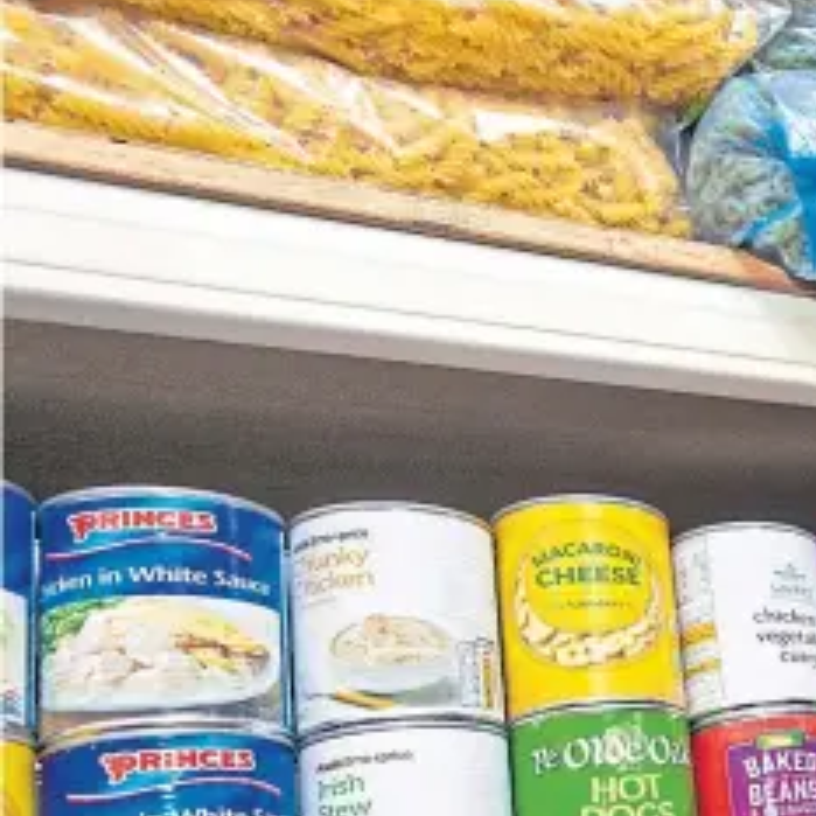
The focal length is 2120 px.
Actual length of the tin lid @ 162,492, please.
0.10 m
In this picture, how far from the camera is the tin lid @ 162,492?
0.91 m
